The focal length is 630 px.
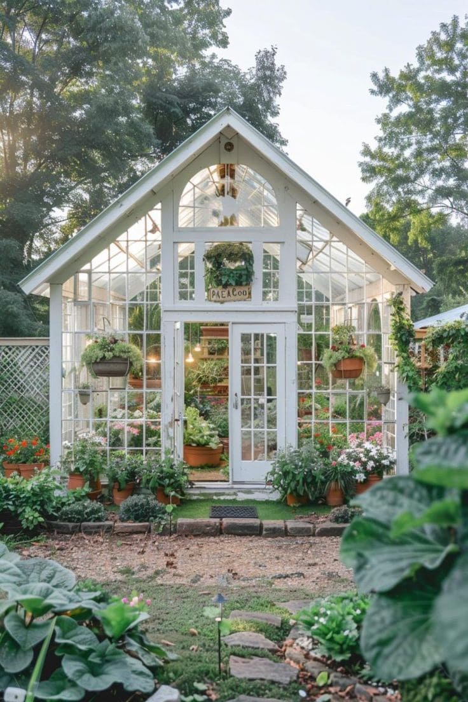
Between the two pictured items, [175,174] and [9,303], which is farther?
[9,303]

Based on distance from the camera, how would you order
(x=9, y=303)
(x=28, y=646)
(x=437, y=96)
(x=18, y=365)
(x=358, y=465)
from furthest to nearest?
(x=437, y=96), (x=9, y=303), (x=18, y=365), (x=358, y=465), (x=28, y=646)

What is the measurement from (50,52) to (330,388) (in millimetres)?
15140

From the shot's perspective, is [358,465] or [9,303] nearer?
[358,465]

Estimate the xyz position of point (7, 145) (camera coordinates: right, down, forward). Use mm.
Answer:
(-6187, -5630, 17203)

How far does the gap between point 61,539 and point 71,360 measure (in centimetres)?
259

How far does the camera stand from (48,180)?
16.5 m

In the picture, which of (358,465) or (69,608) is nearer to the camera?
(69,608)

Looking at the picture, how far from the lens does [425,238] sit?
20578mm

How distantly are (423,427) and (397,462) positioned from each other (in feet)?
1.84

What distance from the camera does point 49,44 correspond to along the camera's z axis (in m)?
18.1

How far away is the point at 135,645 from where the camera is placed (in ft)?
9.58

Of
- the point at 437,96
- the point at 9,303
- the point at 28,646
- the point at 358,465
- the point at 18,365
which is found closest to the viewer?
the point at 28,646

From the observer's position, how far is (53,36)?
59.0ft

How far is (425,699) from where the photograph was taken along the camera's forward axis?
1936mm

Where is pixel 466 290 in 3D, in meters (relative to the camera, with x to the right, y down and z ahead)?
(7.18, -1.86, 19.42)

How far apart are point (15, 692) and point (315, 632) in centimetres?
148

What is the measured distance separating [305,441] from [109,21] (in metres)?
13.7

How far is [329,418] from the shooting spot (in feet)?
25.7

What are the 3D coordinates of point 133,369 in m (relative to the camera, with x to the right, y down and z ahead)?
(-1.23, 0.23, 7.64)

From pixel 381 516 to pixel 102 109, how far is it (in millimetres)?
16546

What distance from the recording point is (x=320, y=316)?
7906mm

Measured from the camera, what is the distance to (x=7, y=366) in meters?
8.88
